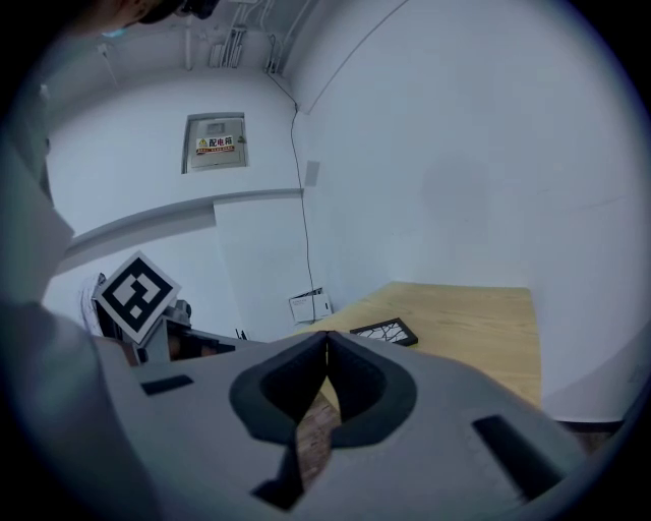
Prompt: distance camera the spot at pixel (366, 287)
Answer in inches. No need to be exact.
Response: The camera is 36 inches from the spot at pixel (366, 287).

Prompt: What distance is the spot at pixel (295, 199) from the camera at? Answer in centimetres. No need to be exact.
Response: 111 centimetres, roughly.

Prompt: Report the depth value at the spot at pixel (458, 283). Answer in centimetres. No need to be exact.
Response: That's 49 centimetres.

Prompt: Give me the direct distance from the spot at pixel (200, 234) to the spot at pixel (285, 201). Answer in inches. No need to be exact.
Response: That's roughly 25 inches.

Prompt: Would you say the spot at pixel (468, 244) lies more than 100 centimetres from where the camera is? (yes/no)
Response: No.

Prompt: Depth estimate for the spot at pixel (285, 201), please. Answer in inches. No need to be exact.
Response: Roughly 42 inches.

